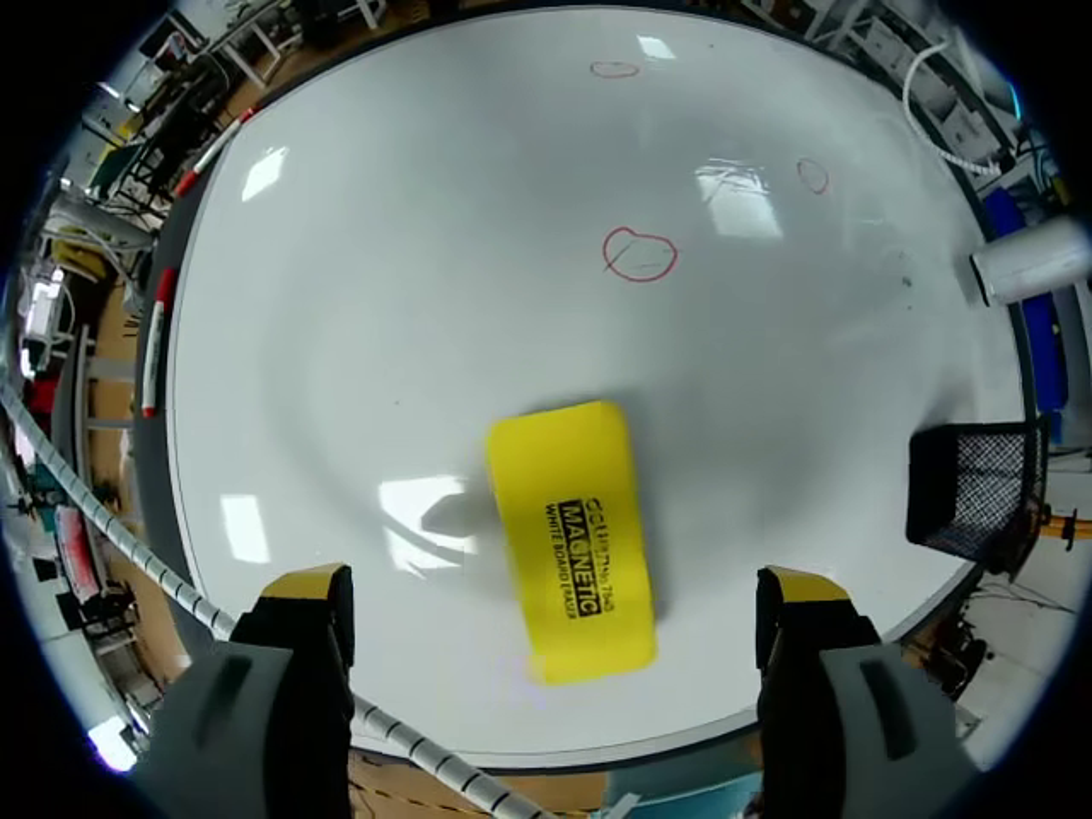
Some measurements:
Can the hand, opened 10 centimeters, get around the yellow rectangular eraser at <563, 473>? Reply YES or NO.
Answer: YES
